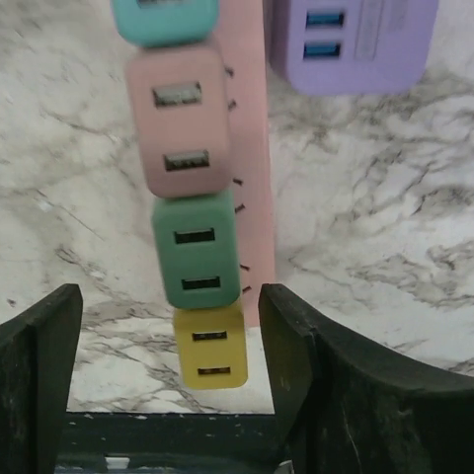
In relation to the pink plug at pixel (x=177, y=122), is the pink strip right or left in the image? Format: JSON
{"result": "right"}

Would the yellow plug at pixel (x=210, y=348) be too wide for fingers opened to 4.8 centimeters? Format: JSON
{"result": false}

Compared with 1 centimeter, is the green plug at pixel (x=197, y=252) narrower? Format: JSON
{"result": false}

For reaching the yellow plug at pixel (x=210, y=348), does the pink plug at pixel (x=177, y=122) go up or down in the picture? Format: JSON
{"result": "down"}

